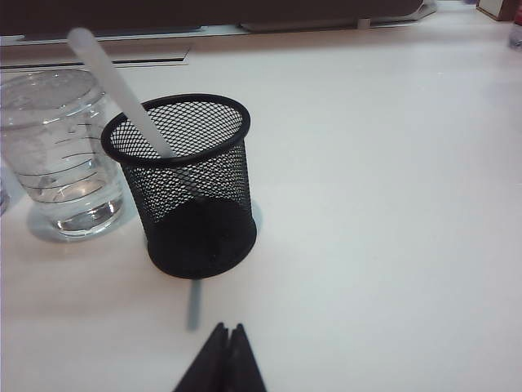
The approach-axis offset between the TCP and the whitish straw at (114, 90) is 7.4 centimetres.
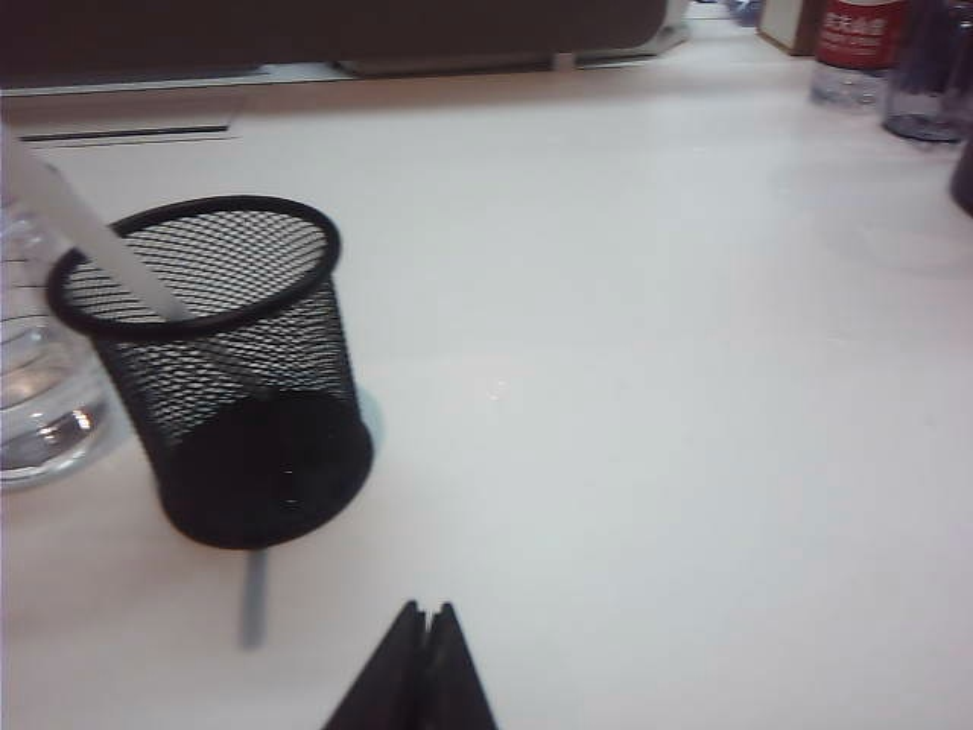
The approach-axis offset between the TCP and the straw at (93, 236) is 7.5 centimetres.
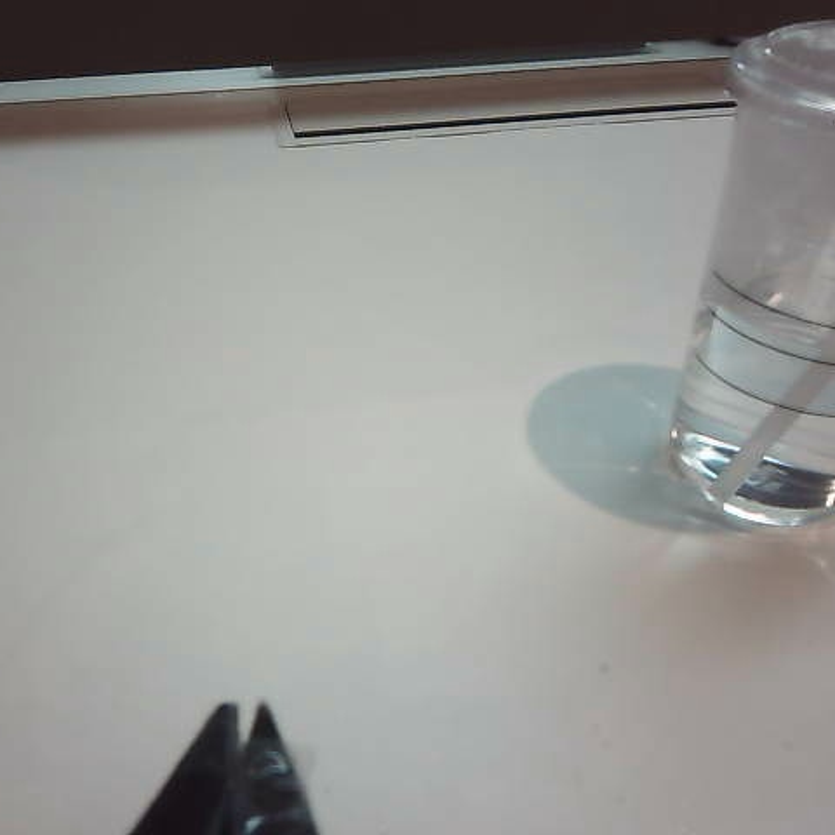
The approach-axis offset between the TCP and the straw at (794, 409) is 16.3 centimetres.
